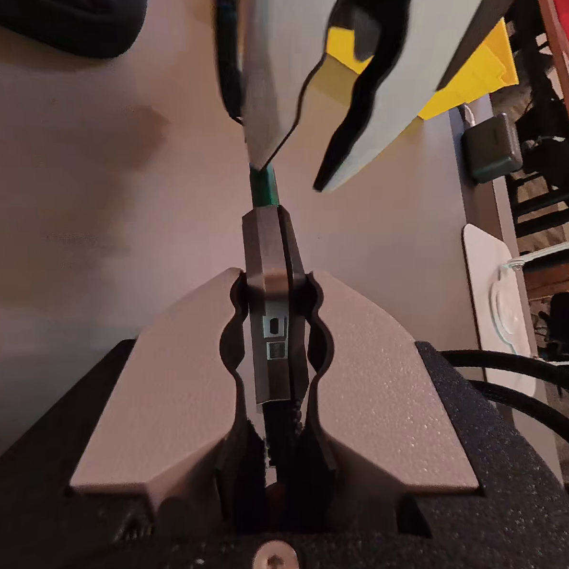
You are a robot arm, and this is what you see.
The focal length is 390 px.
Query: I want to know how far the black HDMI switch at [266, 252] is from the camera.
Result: 4.8 inches
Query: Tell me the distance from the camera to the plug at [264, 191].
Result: 5.9 inches
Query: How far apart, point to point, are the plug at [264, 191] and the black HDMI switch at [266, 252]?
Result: 1.6 inches
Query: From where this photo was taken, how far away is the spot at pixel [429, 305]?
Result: 15.8 inches
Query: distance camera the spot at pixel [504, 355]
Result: 6.3 inches
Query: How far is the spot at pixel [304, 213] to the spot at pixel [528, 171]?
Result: 100.1 inches
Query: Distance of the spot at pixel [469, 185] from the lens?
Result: 21.9 inches
